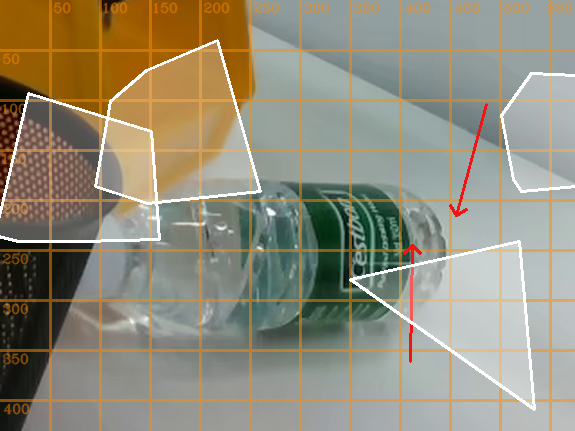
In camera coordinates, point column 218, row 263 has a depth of 41.1 centimetres.
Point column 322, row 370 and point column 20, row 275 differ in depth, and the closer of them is point column 20, row 275.
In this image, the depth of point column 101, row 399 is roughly 37.8 centimetres.
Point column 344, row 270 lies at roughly 43.3 centimetres from the camera.
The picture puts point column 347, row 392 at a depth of 44.4 centimetres.
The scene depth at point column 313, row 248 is 42.5 centimetres.
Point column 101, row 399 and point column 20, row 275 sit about 12.2 centimetres from each other.
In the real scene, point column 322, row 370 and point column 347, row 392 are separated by 1.4 centimetres, point to point.
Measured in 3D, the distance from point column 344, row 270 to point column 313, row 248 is 1.7 centimetres.
